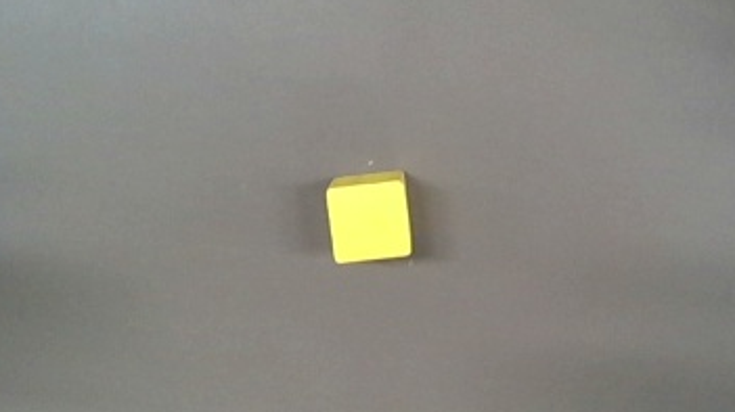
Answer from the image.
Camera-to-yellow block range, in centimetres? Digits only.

51.4

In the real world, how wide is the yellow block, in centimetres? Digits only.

5.1

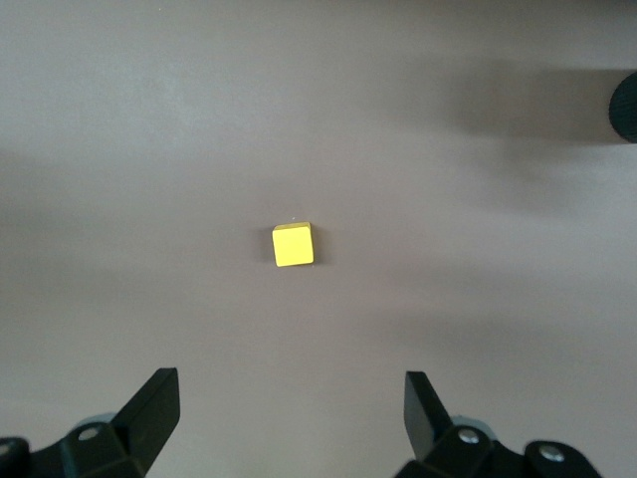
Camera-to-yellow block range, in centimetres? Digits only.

51.0

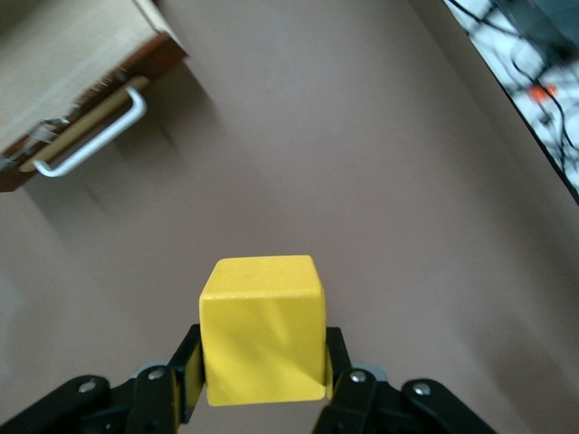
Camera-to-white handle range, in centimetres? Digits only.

44.6

